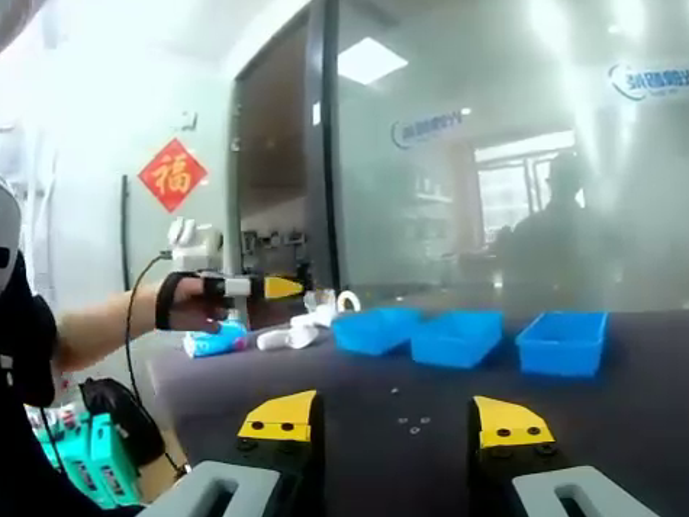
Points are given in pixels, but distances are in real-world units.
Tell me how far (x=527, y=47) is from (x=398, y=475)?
2.784 feet

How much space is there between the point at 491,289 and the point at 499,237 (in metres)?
0.134

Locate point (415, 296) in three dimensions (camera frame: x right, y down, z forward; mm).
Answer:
(207, 114, 882)

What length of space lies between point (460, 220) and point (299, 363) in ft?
1.704

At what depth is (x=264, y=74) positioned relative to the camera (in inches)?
62.11

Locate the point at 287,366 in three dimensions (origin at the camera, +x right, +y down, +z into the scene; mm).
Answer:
(-105, 189, 516)

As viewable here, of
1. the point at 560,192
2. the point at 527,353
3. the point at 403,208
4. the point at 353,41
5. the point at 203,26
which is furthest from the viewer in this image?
the point at 203,26

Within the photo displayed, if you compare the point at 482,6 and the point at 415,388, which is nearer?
the point at 415,388

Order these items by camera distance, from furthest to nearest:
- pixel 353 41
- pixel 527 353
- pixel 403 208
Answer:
pixel 353 41 → pixel 403 208 → pixel 527 353

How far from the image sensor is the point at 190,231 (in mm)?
374

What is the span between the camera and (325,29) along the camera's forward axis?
106.8 centimetres

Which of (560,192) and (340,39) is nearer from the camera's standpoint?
(560,192)

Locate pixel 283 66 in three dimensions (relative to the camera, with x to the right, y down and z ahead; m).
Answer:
(-0.380, -1.034, 1.427)

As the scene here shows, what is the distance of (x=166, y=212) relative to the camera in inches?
62.68

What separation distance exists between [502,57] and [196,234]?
0.763 metres

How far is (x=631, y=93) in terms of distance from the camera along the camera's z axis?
1.172 ft

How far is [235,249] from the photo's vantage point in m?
1.855

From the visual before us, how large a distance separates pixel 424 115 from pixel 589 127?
45.7cm

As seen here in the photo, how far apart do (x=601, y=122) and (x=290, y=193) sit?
4.211 feet

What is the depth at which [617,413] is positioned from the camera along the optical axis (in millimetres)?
181

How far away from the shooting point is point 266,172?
159.9 centimetres

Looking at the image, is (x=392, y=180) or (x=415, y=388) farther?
(x=392, y=180)

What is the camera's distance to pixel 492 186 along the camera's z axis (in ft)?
2.160
